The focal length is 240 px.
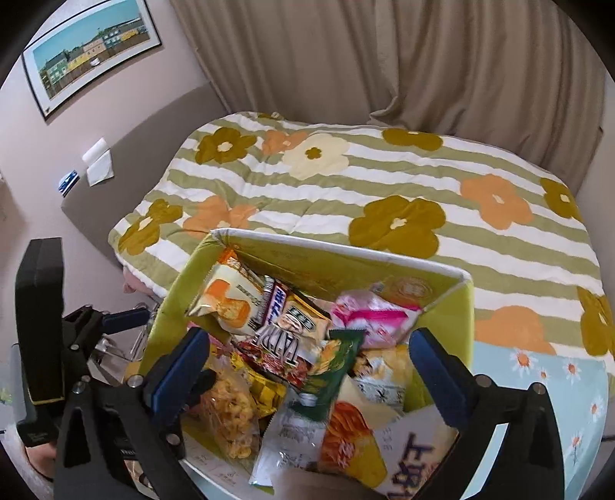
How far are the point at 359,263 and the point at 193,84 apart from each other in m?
1.459

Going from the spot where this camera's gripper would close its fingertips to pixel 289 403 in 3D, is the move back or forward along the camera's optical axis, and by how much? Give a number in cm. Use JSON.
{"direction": "forward", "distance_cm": 6.1}

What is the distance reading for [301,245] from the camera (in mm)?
245

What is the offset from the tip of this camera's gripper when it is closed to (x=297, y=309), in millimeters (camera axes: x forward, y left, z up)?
(130, 13, -16)

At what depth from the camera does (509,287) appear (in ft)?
1.420

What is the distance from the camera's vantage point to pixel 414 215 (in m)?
0.621

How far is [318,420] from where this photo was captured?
6.66 inches

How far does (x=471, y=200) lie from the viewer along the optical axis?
612mm

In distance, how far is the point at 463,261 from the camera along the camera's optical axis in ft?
1.683

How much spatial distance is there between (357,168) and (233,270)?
68.7cm

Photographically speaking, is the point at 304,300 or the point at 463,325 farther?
the point at 304,300

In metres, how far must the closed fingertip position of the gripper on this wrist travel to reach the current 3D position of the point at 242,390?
0.108

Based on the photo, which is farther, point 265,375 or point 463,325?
point 265,375

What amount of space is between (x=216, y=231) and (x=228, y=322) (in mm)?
113

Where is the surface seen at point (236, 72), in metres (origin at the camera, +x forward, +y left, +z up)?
(0.998, 0.416, 1.107)

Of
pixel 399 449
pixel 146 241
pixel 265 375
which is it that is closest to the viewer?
pixel 399 449

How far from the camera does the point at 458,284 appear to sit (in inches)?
7.37

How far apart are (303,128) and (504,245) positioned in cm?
106.5

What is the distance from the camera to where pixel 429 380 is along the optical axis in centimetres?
8.8

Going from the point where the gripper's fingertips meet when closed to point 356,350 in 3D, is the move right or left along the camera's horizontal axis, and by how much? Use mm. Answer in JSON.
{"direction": "right", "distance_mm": 43}

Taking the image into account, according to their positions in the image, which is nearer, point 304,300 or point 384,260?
point 384,260

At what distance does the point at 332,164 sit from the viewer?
0.835 m

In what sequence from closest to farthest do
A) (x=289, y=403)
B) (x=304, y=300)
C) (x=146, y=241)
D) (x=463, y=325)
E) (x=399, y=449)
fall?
(x=399, y=449) < (x=463, y=325) < (x=289, y=403) < (x=304, y=300) < (x=146, y=241)

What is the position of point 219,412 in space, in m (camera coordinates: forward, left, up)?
(0.163, 0.076, -0.130)

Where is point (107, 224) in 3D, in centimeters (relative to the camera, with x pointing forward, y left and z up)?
(76.3, 90.0, 16.8)

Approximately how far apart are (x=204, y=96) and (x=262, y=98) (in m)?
0.364

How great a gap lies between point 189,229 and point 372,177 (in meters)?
0.642
